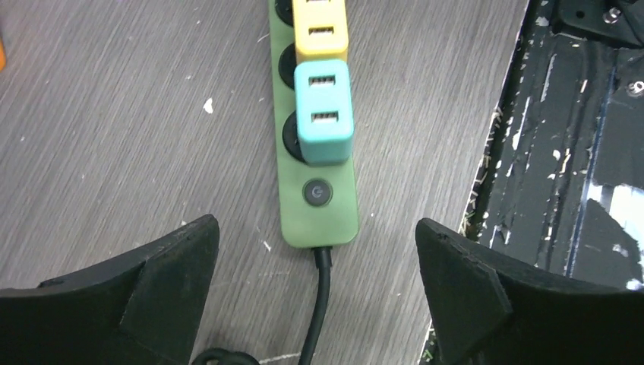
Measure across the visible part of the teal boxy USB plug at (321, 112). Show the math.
Real size: about 2.5 cm
Endpoints: (296, 114), (352, 110)
Size in the image = sqrt((352 - 296)^2 + (114 - 110)^2) = 56 px
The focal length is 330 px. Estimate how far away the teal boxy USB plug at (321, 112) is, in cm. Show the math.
Depth = focal length * real size / size in the image = 330 * 2.5 / 56 = 14.7 cm
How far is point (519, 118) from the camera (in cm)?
22.8
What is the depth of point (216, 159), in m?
0.223
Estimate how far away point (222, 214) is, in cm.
21.6
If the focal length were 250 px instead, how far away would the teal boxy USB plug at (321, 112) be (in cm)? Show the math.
Depth = focal length * real size / size in the image = 250 * 2.5 / 56 = 11.2 cm
